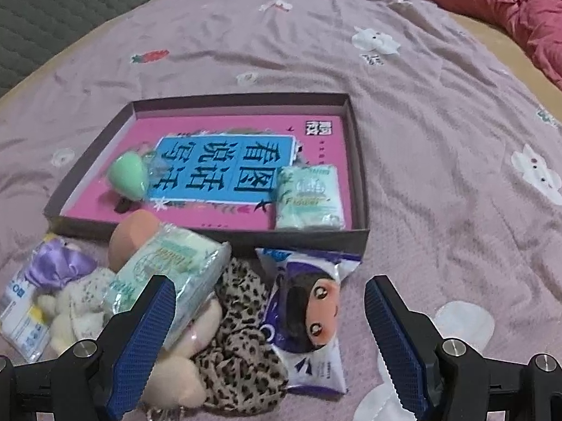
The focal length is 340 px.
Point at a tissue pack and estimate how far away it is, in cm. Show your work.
Pixel: (310, 197)
Opposite edges: (276, 197), (339, 197)
Span in the image = 339 - 276 = 63 px
Physical span: about 5.1 cm
Depth = focal length * physical span / span in the image = 340 * 5.1 / 63 = 27.5 cm
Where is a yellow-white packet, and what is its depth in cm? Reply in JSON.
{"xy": [17, 319], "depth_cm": 21.5}
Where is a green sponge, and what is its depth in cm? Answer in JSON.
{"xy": [129, 176], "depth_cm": 30.1}
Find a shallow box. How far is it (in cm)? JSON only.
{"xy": [358, 167], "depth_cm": 30.9}
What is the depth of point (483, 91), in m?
0.437
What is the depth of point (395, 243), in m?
0.266
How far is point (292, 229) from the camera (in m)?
0.249
